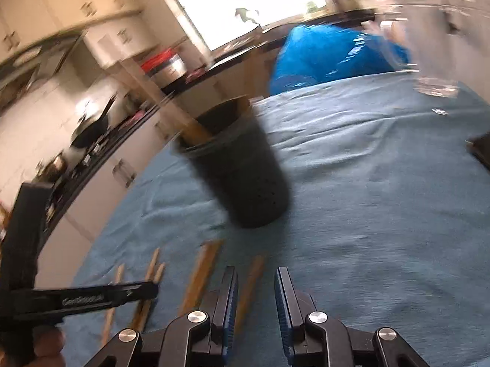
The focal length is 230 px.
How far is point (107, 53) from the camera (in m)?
1.11
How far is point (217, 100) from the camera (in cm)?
143.4
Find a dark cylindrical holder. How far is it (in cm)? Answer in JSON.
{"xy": [238, 165], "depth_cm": 16.8}
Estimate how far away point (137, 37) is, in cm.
133.0
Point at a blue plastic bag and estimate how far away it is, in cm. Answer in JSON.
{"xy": [316, 54], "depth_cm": 56.0}
